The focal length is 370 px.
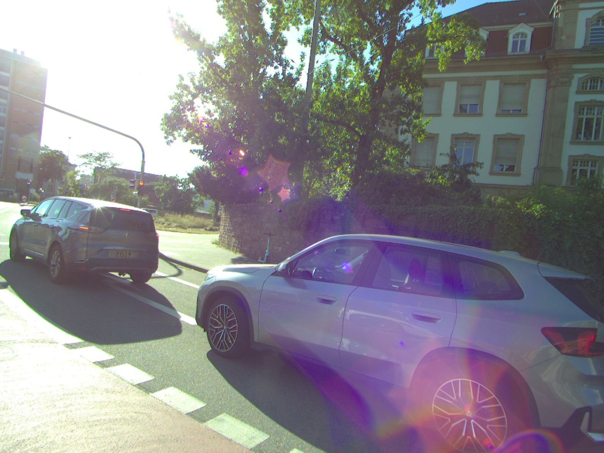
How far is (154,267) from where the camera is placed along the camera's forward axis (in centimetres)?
768

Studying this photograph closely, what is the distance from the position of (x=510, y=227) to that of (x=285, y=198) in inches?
339

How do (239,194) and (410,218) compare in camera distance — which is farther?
(239,194)

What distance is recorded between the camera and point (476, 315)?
9.38ft

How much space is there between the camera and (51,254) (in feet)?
23.7

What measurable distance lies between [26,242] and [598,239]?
12.5 m

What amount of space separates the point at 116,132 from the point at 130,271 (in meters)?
14.1

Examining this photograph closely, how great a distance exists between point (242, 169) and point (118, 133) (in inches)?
258

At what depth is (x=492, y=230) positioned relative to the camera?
9311 millimetres

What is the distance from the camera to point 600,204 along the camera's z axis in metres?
8.49

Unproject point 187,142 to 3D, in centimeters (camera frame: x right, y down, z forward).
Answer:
(-643, -452, 2107)

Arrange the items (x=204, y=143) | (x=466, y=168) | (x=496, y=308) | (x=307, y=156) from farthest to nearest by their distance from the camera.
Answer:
(x=204, y=143)
(x=307, y=156)
(x=466, y=168)
(x=496, y=308)

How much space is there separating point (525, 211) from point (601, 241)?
1.58 m

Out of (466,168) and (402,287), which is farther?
(466,168)

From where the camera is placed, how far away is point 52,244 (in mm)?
7221

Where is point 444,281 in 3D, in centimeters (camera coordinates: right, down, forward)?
(121, 45, 316)

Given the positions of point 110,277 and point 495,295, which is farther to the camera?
point 110,277

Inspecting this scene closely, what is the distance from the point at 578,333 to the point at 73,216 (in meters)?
7.77

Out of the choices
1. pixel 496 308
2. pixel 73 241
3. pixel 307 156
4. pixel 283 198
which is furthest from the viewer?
pixel 307 156

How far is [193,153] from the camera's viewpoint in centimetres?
1942

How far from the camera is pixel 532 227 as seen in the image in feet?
28.5

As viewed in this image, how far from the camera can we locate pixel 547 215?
8.58 m

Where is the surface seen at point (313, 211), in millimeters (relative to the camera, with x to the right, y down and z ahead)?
(393, -499, 13296)
